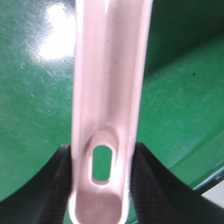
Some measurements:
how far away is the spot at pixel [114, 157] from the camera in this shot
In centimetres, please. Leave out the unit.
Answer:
12.8
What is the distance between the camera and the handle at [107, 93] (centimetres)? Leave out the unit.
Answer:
11.8
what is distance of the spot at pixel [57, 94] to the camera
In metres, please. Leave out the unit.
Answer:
0.203
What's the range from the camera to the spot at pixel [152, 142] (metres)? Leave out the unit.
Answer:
0.228
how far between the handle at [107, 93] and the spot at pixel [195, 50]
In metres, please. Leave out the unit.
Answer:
0.089
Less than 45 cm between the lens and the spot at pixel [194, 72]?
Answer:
yes
